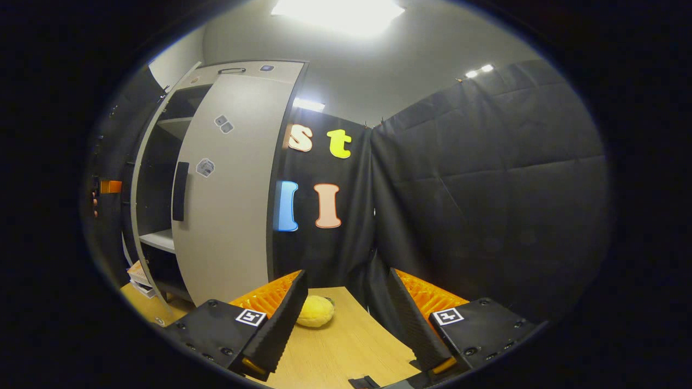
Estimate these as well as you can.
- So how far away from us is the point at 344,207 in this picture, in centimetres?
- 106.0 centimetres
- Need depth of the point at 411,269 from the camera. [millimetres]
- 770 millimetres
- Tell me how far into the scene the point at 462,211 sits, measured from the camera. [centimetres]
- 58.3 centimetres
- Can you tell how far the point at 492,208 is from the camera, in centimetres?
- 46.5 centimetres
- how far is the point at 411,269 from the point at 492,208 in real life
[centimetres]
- 52.7 centimetres
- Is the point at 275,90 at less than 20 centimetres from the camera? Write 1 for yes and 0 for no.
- 0
